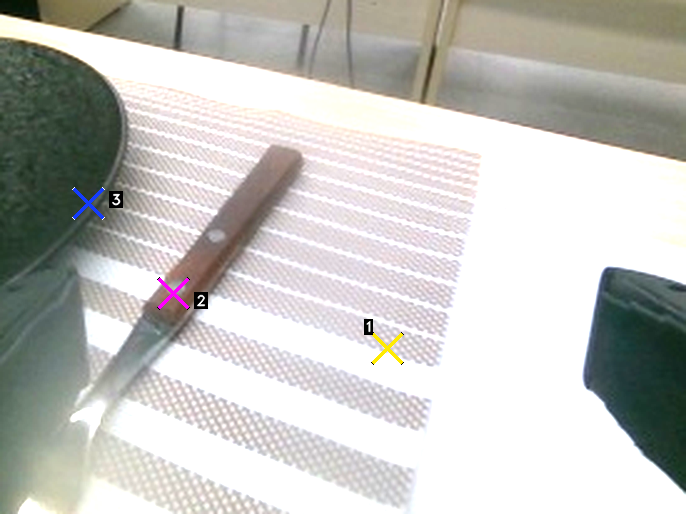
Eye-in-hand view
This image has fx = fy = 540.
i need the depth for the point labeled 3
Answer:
6.9 in
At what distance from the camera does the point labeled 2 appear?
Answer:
6.8 in
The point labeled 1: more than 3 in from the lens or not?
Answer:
yes
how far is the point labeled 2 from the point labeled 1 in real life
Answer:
2.8 in
